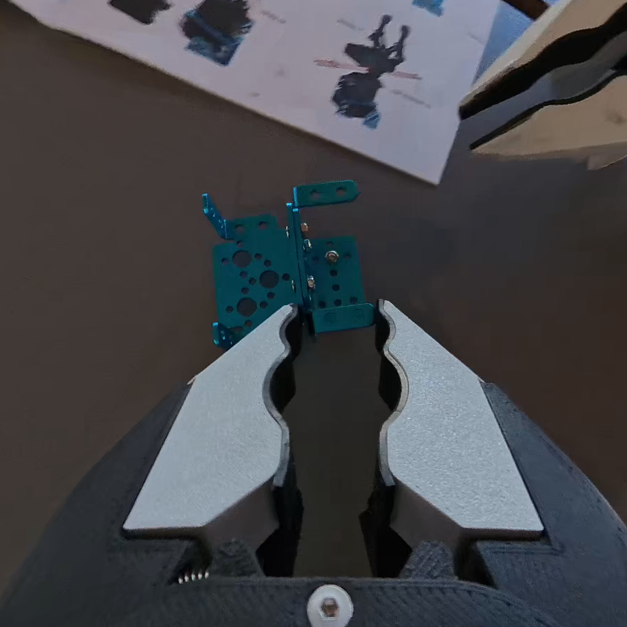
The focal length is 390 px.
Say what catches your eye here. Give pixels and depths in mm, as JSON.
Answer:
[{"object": "dark table", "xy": [31, 230], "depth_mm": 180}, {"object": "blue perforated metal bracket assembly", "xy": [250, 275], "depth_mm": 161}, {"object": "instruction sheet", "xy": [279, 56], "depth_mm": 219}]

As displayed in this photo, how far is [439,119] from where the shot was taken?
8.50 inches

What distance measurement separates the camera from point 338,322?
0.140 meters

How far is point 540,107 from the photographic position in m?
0.141

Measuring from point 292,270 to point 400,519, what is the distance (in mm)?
96

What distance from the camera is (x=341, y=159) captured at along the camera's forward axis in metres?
0.203

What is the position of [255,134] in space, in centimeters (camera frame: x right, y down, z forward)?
(-2.7, -8.8, 20.4)

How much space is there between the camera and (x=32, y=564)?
0.197 ft

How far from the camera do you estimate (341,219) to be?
19.3cm

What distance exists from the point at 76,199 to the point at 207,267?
6.5 cm

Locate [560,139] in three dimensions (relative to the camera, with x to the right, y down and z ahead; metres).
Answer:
(0.093, -0.064, 0.142)

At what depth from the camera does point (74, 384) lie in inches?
6.35

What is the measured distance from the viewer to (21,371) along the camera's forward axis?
16.2cm

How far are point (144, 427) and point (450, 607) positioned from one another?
0.067m
